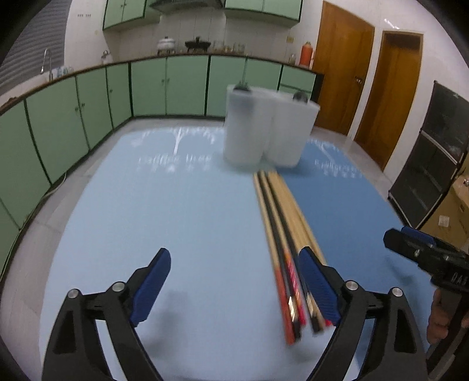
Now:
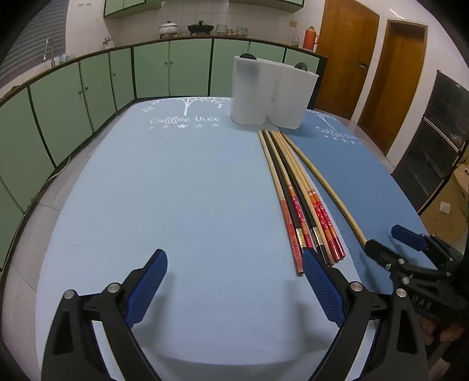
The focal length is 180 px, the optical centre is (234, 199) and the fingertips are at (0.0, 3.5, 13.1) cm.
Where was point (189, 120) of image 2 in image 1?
[180, 160]
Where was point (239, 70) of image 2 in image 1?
[232, 105]
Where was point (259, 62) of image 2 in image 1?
[254, 97]
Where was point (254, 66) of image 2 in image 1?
[249, 101]
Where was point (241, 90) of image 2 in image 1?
[235, 127]
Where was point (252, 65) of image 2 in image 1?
[246, 100]
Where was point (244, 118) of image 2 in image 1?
[238, 156]
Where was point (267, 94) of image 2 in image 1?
[263, 131]
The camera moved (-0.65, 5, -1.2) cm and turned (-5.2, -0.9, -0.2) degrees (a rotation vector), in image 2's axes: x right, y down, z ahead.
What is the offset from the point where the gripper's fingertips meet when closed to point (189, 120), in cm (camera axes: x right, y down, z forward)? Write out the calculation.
Match in image 1: (180, 160)
Lens distortion: too large to triangulate
Depth ~ 29.6 cm
Right of the camera ~ -8.1 cm
Down from the camera ~ -14.2 cm
From the fingertips = (right, down, depth) - fingertips = (-8.1, -14.2, 29.6) - (0.0, 3.5, 13.1) = (-8.1, -17.7, 16.5) cm
Between the fingers? no
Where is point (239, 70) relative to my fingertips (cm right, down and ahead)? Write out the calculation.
Match in image 1: (232, 105)
Lens distortion: too large to triangulate
Depth ~ 23.5 cm
Right of the camera ~ 0.7 cm
Down from the camera ~ -20.7 cm
From the fingertips = (right, down, depth) - fingertips = (0.7, -20.7, 23.5) - (0.0, 3.5, 13.1) = (0.7, -24.2, 10.4) cm
Between the fingers? no
